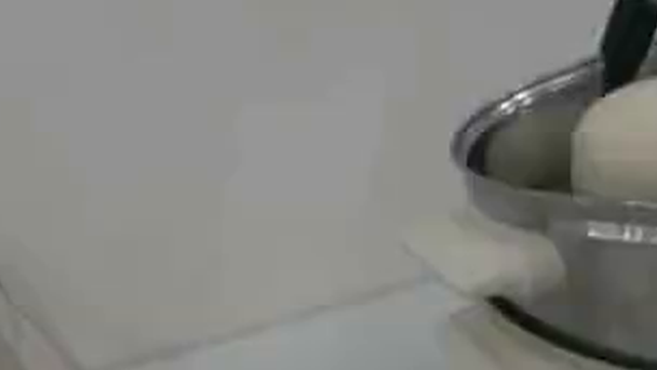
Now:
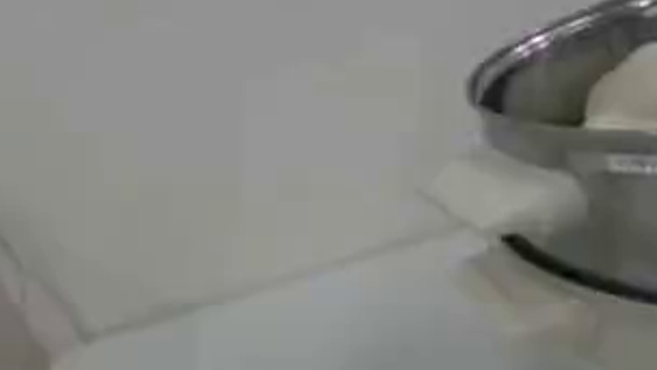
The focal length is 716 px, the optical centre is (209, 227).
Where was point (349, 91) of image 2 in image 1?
[342, 137]
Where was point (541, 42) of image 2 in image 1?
[525, 98]
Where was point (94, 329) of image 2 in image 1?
[87, 368]
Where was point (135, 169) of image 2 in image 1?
[129, 211]
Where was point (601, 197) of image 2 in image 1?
[580, 263]
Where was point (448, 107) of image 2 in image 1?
[441, 153]
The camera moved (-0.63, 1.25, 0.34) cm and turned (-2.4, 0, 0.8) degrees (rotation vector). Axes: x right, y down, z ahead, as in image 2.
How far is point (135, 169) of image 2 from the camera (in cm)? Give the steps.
In image 1: (129, 211)
Lens distortion: small
Corrected for the turn = (129, 211) rotated by (2.4, 0, -0.8) degrees = (128, 182)
Parallax in y = 182 - 169 = 13 px
Pixels from centre = 182 - 227 = -45 px
Depth = (focal length × move down - pixels from centre × move ahead) / parallax = (716 × 1.25 - (-45) × 0.34) / 13 = (895 - (-15.3)) / 13 = 910.3 / 13 = 70.0 cm
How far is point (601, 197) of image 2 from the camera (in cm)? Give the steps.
In image 1: (580, 263)
Lens distortion: small
Corrected for the turn = (580, 263) rotated by (2.4, 0, -0.8) degrees = (580, 228)
Parallax in y = 228 - 197 = 31 px
Pixels from centre = 228 - 227 = 1 px
Depth = (focal length × move down - pixels from centre × move ahead) / parallax = (716 × 1.25 - 1 × 0.34) / 31 = (895 - 0.34) / 31 = 894.66 / 31 = 28.9 cm
